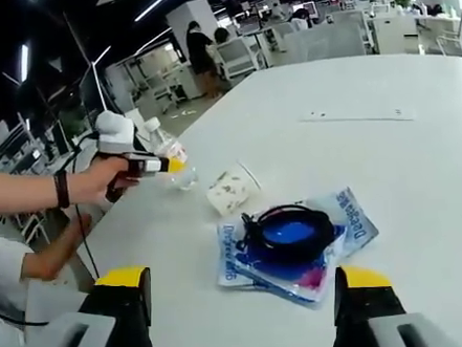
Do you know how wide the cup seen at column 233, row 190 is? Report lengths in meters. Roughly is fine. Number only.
0.08
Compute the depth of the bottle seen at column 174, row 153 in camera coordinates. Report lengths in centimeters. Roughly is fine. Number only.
45
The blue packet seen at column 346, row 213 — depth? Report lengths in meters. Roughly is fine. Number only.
0.28
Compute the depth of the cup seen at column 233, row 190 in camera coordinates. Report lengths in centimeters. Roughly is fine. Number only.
36
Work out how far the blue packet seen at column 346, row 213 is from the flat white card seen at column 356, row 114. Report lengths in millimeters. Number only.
311
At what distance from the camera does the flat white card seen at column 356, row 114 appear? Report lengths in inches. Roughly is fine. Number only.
19
